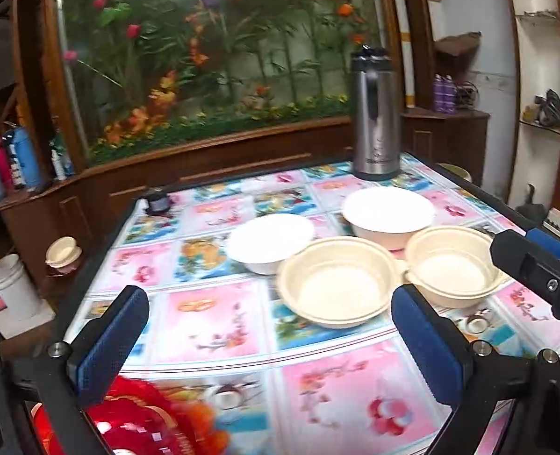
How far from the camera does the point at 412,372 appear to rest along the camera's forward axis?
0.25 m

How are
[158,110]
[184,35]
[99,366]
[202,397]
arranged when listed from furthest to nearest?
[158,110]
[184,35]
[202,397]
[99,366]

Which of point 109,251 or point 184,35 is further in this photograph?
point 184,35

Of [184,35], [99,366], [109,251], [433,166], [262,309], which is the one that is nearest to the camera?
[99,366]

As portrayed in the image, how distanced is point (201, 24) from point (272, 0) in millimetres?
374

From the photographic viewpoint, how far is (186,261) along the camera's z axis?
1.544 feet

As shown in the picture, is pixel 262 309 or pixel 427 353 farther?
pixel 262 309

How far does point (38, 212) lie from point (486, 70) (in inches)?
106.66

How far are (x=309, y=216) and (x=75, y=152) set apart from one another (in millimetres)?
1367

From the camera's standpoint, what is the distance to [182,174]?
1.37 meters

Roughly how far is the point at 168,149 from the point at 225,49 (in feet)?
1.89

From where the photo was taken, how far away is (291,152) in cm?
142.3

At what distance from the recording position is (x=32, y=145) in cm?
110.9

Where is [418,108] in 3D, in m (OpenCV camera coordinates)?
(0.862, -0.715, 1.520)

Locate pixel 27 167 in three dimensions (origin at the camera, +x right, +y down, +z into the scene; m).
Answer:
(-1.448, -0.307, 1.151)

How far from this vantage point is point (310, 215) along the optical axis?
556 mm

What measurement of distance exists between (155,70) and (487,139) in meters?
1.97

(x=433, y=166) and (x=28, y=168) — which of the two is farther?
(x=28, y=168)

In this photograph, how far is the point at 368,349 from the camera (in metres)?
0.28

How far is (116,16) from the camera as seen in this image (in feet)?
3.14

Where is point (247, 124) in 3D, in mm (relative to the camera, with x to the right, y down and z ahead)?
(-166, -517, 1387)

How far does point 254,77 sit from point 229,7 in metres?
0.39

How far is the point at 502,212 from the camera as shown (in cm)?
44.9
